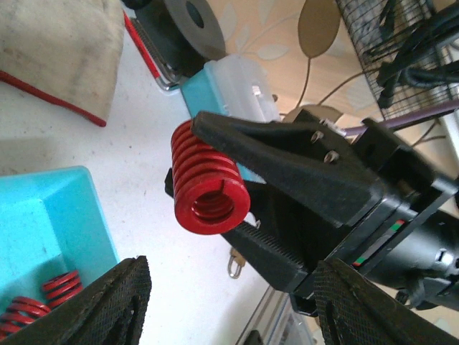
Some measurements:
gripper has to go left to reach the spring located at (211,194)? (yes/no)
Yes.
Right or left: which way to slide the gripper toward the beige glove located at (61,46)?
Left.
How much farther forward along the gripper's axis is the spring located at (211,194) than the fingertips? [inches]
1.1 inches.
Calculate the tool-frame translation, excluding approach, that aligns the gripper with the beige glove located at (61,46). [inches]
8.0 inches to the left, 2.7 inches up.
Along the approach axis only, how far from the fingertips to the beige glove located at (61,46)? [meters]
0.279 meters.
